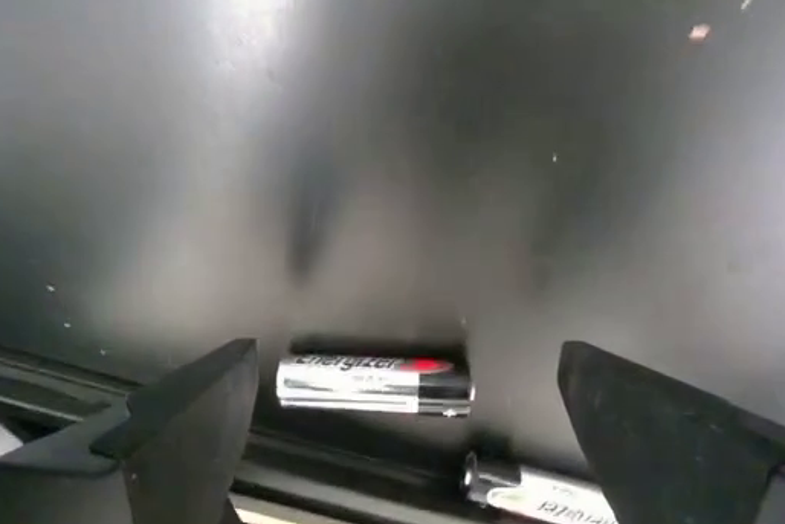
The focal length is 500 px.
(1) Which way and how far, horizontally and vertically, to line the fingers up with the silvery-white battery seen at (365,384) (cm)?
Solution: 0.9 centimeters to the left; 1.3 centimeters down.
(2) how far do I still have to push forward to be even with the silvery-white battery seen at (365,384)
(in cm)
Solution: 1.2 centimeters.
